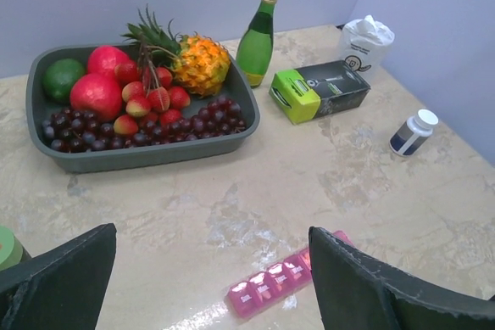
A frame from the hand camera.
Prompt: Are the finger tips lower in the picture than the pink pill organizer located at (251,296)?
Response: no

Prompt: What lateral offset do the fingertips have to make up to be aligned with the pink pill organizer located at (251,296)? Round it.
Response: 4 cm right

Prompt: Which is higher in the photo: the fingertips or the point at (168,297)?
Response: the fingertips

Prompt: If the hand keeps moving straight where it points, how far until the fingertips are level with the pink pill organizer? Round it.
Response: 8 cm

